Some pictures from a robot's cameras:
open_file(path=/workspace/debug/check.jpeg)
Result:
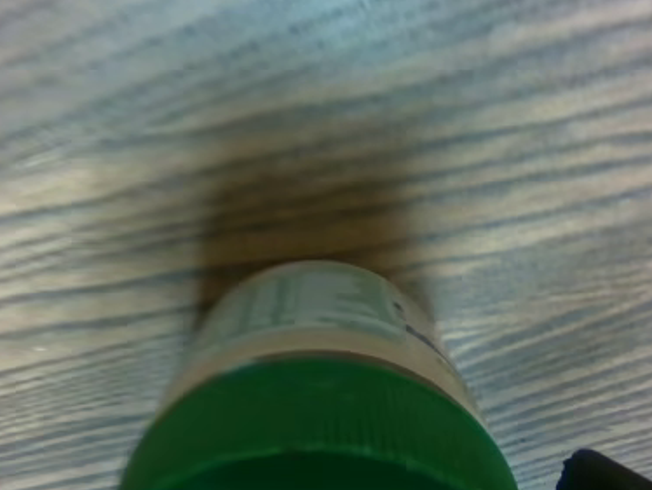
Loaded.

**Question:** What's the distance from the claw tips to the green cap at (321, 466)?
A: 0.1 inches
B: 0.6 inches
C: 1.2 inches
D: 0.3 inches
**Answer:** C

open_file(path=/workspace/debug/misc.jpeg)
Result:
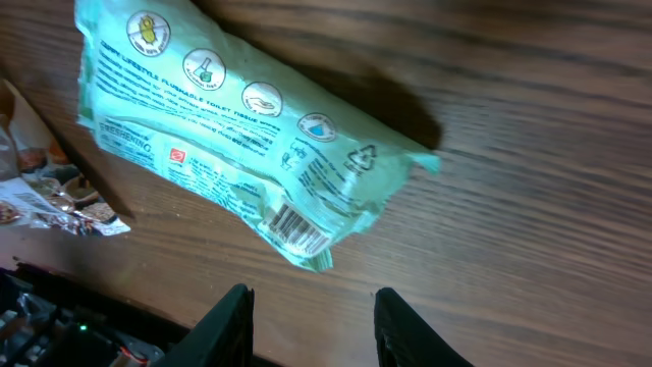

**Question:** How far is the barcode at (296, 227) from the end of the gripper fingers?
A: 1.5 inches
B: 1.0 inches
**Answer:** A

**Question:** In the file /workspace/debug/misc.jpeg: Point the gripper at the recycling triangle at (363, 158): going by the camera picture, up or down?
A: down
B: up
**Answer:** B

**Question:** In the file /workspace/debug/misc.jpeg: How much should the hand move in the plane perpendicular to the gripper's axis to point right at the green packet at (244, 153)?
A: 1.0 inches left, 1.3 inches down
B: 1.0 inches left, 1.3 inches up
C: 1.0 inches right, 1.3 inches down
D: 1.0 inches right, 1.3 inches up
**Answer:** B

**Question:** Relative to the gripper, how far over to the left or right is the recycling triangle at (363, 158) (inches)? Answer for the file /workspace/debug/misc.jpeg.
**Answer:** 0.5 inches right

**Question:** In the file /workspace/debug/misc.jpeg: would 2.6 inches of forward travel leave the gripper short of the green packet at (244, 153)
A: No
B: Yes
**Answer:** A

